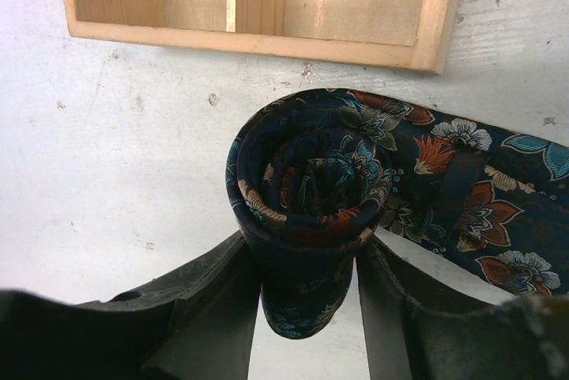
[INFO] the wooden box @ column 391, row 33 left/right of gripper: Right.
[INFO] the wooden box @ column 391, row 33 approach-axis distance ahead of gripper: 6.8 cm.
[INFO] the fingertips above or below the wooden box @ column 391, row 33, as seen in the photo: Below.
